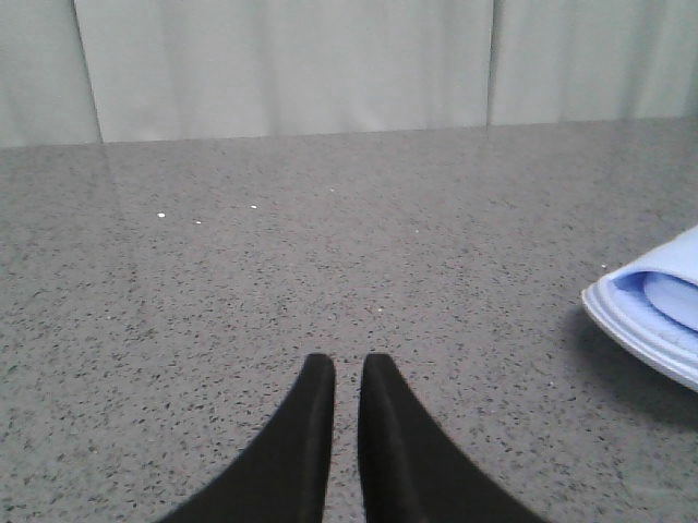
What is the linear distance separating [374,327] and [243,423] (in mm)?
92

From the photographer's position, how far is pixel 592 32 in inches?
24.65

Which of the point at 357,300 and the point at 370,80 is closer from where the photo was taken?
the point at 357,300

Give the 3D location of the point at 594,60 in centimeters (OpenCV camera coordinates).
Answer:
(28.9, -21.2, 64.1)

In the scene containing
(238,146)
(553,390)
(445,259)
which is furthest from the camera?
(238,146)

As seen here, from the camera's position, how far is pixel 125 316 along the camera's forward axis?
0.31 m

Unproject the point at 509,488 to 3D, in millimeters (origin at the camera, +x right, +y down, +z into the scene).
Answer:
(62, 97, 211)

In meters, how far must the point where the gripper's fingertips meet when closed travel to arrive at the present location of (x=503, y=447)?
0.14

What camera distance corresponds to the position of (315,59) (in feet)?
1.87

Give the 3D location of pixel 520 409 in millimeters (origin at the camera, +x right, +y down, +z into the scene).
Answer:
(78, 77, 247)

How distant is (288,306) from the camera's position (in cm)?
31.9

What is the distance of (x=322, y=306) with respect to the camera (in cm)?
31.9

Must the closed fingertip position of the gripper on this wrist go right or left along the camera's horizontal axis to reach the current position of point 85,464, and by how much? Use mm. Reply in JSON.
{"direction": "left", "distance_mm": 107}

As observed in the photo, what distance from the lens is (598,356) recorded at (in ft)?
0.91

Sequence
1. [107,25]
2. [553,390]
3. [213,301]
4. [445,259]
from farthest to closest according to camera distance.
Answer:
[107,25]
[445,259]
[213,301]
[553,390]

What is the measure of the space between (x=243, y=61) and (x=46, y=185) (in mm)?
229

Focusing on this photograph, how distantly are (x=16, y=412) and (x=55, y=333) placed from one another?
0.191ft

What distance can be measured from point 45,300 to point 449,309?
24.2cm

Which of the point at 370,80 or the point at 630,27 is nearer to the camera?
the point at 370,80

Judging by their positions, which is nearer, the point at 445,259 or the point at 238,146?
the point at 445,259

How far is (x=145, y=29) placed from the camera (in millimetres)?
519

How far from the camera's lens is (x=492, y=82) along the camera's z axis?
2.010 feet

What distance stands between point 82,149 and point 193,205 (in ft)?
0.66

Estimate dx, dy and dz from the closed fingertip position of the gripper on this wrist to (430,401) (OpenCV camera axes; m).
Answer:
(0.038, 0.042, 0.135)

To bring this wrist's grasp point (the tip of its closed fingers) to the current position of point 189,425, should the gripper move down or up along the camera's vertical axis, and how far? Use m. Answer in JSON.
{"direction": "down", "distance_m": 0.049}

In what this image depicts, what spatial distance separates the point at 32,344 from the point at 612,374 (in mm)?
300

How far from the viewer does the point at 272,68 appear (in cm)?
57.7
